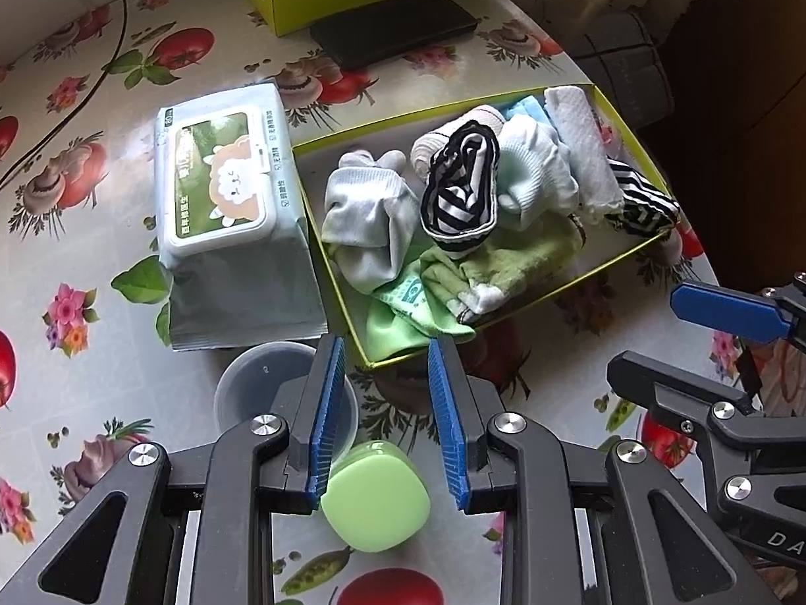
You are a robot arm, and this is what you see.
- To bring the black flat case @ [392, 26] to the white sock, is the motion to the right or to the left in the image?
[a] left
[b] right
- b
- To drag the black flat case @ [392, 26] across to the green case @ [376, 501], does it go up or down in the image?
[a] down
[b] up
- a
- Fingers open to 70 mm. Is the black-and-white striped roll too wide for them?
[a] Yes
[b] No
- b
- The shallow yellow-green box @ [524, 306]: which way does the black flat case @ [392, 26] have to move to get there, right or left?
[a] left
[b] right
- b
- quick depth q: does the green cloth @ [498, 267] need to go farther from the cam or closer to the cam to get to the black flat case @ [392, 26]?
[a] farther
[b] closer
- a
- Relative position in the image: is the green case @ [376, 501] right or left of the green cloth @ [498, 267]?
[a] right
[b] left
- b
